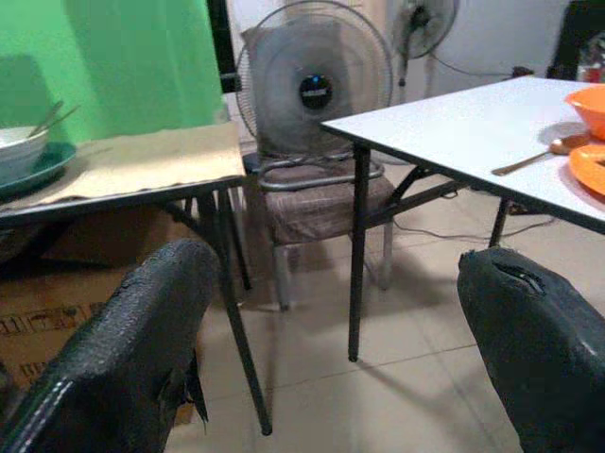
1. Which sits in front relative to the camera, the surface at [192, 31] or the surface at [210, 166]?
Closer: the surface at [210, 166]
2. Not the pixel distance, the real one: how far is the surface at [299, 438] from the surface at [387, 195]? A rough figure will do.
I'd say 66 centimeters.
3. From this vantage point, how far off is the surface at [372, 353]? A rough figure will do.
It's 109 centimeters away.
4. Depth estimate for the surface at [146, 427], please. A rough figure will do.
Maybe 6 centimeters.
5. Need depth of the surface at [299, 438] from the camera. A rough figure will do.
Around 91 centimeters.
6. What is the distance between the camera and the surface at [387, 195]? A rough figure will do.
Estimated at 107 centimeters.
